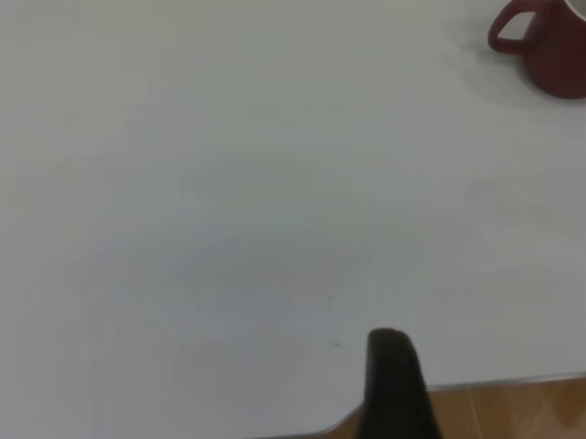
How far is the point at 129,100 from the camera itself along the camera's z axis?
0.57 meters

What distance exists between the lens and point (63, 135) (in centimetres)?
55.7

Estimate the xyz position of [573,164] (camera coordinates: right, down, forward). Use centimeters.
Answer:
(24.0, -4.7, 55.3)

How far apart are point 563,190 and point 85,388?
0.41m

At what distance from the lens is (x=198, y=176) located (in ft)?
1.78

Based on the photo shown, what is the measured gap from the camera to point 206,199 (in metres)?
0.53

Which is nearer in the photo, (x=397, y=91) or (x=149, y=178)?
(x=149, y=178)

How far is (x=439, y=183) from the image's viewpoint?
0.54 meters

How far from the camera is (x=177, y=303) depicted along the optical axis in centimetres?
49.1

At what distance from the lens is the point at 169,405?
0.46 meters

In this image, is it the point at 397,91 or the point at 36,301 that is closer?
the point at 36,301

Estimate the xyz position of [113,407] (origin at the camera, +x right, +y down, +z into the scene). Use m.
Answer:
(-0.128, 0.134, 0.457)

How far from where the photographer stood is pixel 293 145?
0.56 m

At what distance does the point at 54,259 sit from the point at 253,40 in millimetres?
271

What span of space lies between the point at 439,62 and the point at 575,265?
0.22m

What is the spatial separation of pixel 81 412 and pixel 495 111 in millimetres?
422

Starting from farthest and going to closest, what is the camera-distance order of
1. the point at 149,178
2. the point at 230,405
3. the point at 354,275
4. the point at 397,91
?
the point at 397,91 > the point at 149,178 > the point at 354,275 > the point at 230,405

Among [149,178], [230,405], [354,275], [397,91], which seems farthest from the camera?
[397,91]

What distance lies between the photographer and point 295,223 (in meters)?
0.52

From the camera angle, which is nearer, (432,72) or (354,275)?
(354,275)

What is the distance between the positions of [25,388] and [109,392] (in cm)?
6.0

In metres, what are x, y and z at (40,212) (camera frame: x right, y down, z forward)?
(-0.206, -0.006, 0.524)

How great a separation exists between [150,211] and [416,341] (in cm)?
23.6
